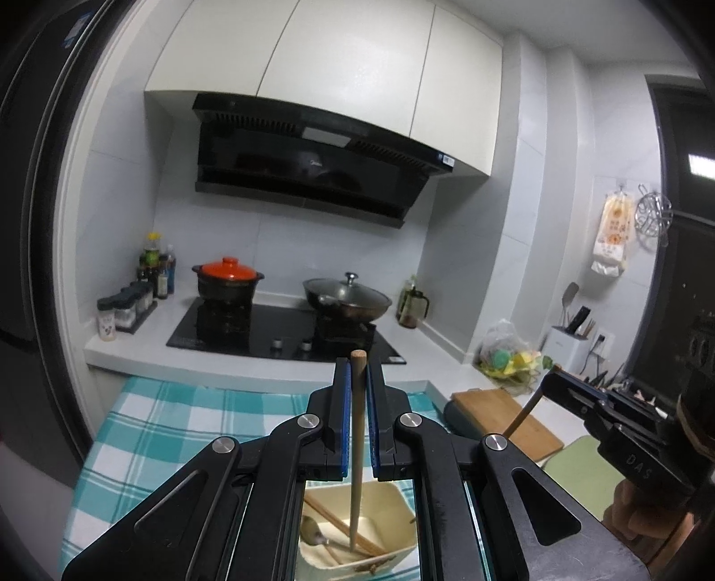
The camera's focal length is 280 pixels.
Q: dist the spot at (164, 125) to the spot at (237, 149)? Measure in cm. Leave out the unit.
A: 35.6
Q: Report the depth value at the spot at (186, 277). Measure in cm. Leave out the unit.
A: 102.7
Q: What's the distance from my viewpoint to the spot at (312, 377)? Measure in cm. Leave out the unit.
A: 69.7
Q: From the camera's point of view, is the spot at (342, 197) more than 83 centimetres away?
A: yes
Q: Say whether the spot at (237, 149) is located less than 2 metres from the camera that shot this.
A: yes
